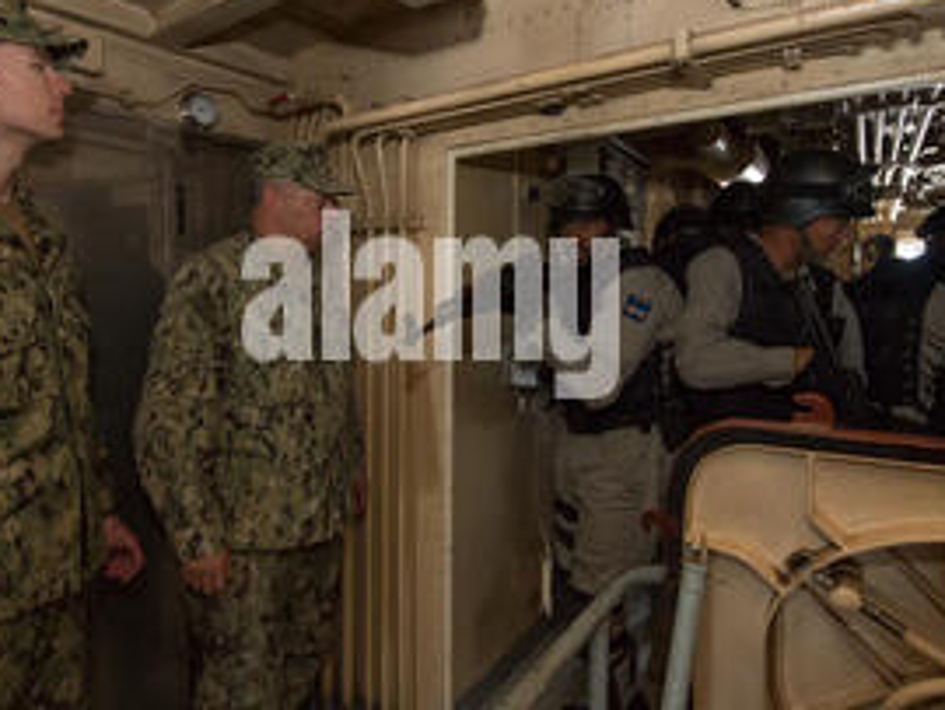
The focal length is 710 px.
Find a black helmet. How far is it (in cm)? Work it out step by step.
Location: (817, 187)
Opposite edges: (764, 194), (869, 183)
Apparent span = √((869 - 764)² + (194 - 183)²) = 106 px
Real span ≈ 27.4 cm
Distance from the camera = focal length × real span / apparent span = 710 × 27.4 / 106 = 183.5 cm
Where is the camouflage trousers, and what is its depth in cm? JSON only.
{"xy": [257, 662], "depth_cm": 152.2}
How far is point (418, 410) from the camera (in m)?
1.986
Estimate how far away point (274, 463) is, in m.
1.536
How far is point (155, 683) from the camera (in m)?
1.728
